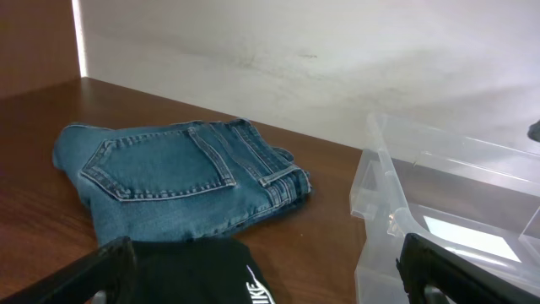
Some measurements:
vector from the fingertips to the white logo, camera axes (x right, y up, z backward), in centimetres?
(-1.1, -8.5, -14.5)
